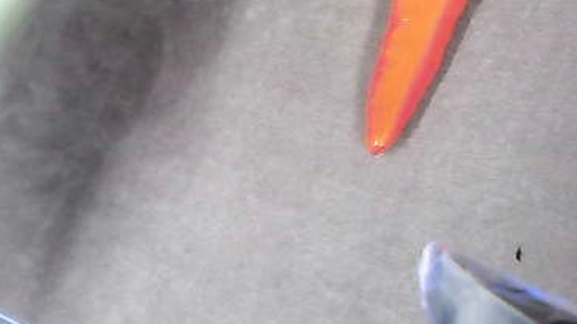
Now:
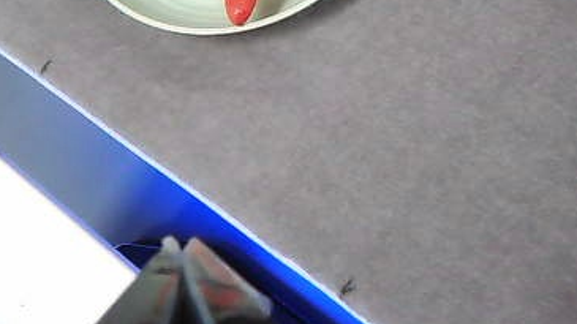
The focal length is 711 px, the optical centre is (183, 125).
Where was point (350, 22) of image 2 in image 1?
[174, 156]
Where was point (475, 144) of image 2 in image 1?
[298, 244]
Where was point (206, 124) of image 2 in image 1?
[69, 281]
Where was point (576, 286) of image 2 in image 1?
out of view
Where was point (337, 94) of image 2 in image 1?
[176, 224]
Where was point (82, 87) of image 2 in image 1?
out of view
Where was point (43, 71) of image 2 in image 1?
out of view
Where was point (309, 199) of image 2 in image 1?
out of view
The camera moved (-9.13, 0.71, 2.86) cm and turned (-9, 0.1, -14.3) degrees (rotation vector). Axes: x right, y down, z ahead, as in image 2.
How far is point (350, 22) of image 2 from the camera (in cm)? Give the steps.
Same point in image 1: (174, 156)
Lens distortion: small
Without the rotation = (174, 156) rotated by (9, -0.1, 14.3) degrees = (179, 42)
Shift in x = 179 - 350 = -171 px
Pixels from centre = 179 - 183 = -4 px
Depth = (focal length · move right - pixels from centre · move ahead) / shift = (711 · (-9.13) - (-4) · 2.86) / (-171) = (-6491.43 - (-11.44)) / (-171) = -6479.99 / (-171) = 37.9 cm
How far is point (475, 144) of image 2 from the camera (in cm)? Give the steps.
Same point in image 1: (298, 244)
Lens distortion: small
Without the rotation = (298, 244) rotated by (9, -0.1, 14.3) degrees = (276, 156)
Shift in x = 276 - 475 = -199 px
Pixels from centre = 276 - 183 = 93 px
Depth = (focal length · move right - pixels from centre · move ahead) / shift = (711 · (-9.13) - 93 · 2.86) / (-199) = (-6491.43 - 265.98) / (-199) = -6757.41 / (-199) = 34.0 cm
